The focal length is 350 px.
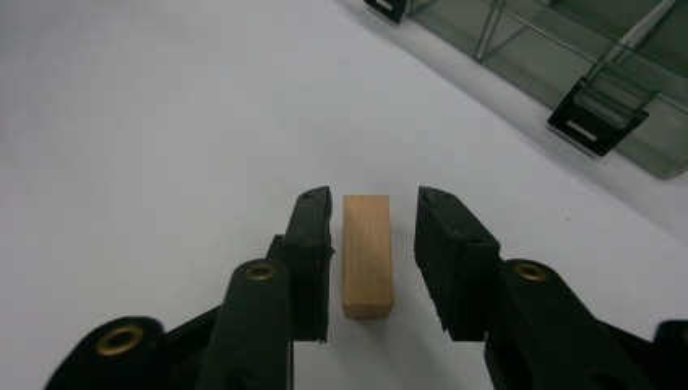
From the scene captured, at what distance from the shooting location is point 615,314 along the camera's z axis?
0.121 m

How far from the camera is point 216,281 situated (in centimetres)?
12.9

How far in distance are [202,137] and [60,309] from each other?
8.4 cm

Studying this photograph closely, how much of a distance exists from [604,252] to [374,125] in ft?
0.341

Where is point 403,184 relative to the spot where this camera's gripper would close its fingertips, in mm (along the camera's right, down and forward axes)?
(16, -11, 34)

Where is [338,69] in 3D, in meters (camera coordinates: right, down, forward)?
(-0.003, -0.063, 0.179)

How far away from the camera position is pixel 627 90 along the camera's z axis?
127mm

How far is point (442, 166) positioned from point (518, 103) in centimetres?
5.4

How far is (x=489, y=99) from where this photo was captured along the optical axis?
0.550 ft

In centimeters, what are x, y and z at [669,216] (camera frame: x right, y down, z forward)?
(12.8, 0.9, 13.8)

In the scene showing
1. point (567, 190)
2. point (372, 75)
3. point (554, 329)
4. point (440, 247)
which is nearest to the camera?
point (554, 329)

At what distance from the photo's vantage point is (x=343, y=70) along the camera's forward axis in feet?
0.584

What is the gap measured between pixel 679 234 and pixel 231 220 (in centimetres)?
17.4

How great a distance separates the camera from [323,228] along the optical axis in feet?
0.260

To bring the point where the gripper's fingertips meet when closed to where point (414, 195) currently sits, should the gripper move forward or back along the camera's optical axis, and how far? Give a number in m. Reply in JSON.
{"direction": "forward", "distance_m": 0.032}

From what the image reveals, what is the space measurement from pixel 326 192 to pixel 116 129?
11.8cm

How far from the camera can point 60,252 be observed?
13.5 cm

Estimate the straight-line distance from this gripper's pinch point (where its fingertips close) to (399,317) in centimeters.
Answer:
3.9

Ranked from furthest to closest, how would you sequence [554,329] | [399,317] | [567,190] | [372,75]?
[372,75] → [567,190] → [399,317] → [554,329]

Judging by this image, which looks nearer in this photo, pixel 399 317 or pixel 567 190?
pixel 399 317

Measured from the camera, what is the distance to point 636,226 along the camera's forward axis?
0.447 feet

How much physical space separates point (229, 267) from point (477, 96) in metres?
0.135

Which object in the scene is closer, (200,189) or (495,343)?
(495,343)

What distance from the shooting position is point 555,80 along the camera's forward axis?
0.151m

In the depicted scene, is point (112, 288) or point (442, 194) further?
point (112, 288)

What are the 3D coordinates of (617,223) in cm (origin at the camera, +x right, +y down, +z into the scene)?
(10.7, 1.1, 13.7)

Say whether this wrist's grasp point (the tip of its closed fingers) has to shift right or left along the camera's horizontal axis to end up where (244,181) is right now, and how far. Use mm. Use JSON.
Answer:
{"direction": "left", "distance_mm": 50}
